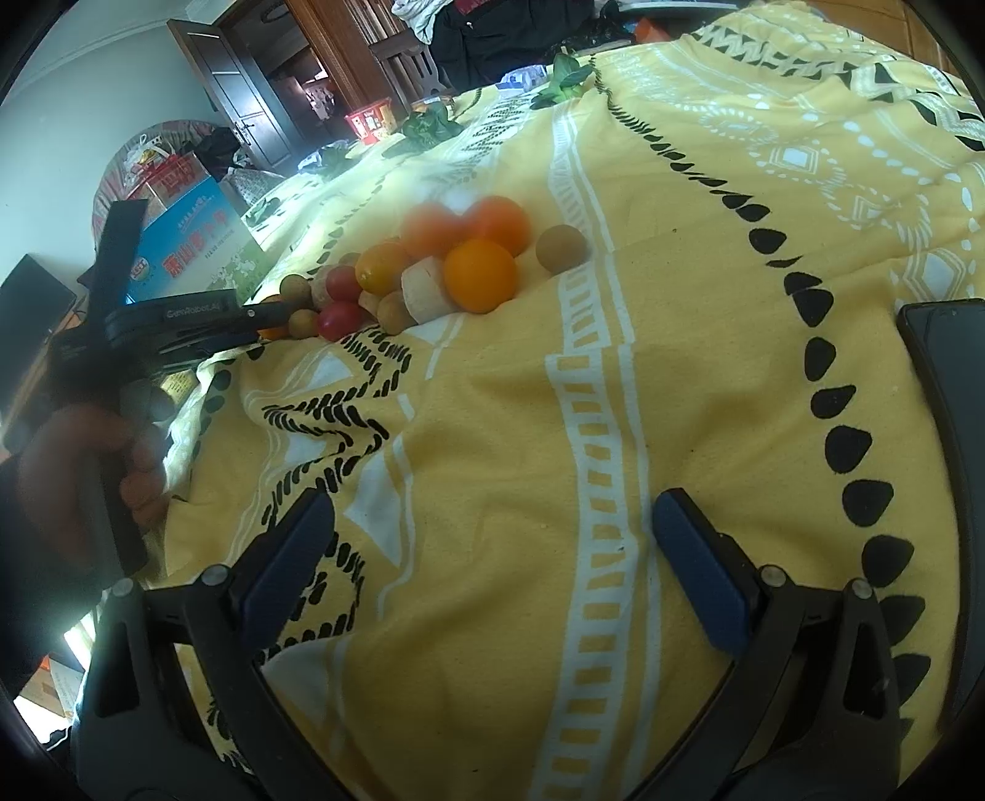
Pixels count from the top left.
how wide would u say the small orange at [480, 268] is
Answer:
~3.6 centimeters
What distance is there between the big orange at [432, 229] and the small orange at [480, 268]?
Answer:
~4.1 centimeters
